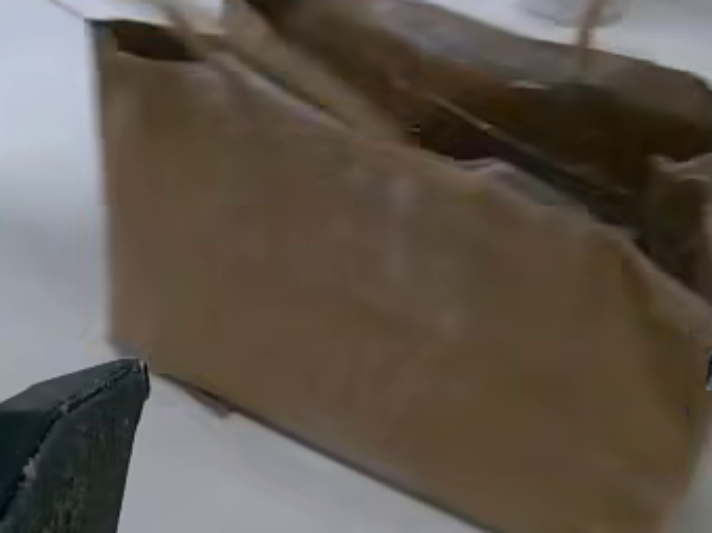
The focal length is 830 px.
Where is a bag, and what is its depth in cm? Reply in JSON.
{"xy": [475, 296], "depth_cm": 22.8}
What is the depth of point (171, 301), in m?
0.29
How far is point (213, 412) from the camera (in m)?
0.31
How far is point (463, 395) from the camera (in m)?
0.25
